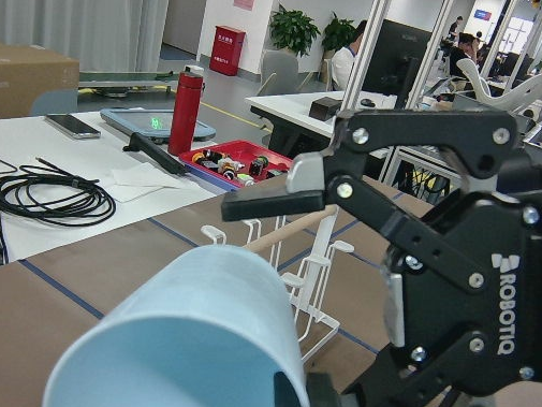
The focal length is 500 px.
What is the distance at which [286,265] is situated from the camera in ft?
2.744

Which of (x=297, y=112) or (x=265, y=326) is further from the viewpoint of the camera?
(x=297, y=112)

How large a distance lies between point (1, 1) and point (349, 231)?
3.349m

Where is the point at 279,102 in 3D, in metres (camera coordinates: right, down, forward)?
(0.039, -0.463, 2.309)

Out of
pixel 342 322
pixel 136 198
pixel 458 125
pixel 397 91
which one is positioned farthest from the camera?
pixel 397 91

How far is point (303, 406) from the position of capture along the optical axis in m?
0.129

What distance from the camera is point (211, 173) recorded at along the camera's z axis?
124.8cm

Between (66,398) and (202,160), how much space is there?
1182 mm

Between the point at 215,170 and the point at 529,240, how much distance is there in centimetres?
112.7

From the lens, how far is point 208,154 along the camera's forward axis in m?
1.348

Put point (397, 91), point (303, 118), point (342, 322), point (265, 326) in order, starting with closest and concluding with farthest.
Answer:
point (265, 326) < point (342, 322) < point (303, 118) < point (397, 91)

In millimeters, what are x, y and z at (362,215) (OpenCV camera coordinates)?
(32, 4, 176)

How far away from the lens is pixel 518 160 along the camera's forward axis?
0.229 meters

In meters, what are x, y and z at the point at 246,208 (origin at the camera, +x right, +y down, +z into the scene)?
(-0.009, 0.002, 0.175)

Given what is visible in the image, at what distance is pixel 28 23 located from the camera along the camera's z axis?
3565 mm

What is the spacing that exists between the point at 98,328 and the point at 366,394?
0.379 ft

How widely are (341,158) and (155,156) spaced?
1.164 meters

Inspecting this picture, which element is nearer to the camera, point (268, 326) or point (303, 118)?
point (268, 326)

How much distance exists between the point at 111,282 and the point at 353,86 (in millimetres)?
881

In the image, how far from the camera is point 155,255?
0.771 metres

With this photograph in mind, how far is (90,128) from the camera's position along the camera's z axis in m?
1.380

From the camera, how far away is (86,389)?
149mm
